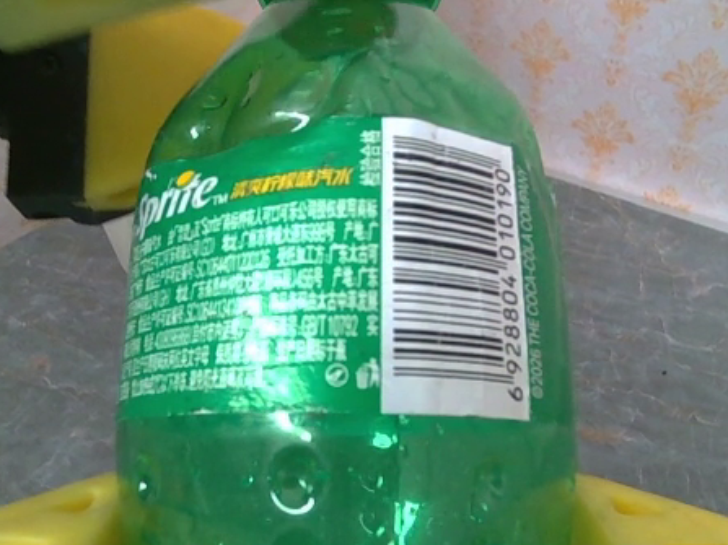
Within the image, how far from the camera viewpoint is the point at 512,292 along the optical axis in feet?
0.240

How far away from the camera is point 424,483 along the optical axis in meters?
0.062

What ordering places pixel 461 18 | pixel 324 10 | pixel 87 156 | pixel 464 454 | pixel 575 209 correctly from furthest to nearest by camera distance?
pixel 461 18
pixel 575 209
pixel 87 156
pixel 324 10
pixel 464 454

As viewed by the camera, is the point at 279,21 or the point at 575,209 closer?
the point at 279,21

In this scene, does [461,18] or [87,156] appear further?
[461,18]

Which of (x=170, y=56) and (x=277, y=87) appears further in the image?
(x=170, y=56)

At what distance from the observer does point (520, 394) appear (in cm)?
7.0

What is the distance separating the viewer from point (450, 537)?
0.204ft

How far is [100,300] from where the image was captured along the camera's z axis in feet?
1.645

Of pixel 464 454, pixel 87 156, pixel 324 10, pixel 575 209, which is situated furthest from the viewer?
pixel 575 209

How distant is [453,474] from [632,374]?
385mm

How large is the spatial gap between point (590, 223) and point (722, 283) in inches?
4.40

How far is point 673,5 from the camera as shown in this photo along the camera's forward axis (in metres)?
0.500

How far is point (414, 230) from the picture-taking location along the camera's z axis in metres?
0.069

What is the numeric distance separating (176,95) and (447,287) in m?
0.100

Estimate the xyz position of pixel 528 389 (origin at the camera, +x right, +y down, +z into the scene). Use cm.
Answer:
(1.8, 1.3, 7.1)

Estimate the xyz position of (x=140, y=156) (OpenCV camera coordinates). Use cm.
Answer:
(-4.9, -2.6, 13.9)

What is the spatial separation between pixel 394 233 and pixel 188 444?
0.031 meters

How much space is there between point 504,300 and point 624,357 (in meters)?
0.387

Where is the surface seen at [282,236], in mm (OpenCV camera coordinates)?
(-9, -4, 68)

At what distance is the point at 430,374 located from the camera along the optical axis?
65mm

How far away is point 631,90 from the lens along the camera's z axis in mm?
555

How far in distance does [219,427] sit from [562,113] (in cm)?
60.3
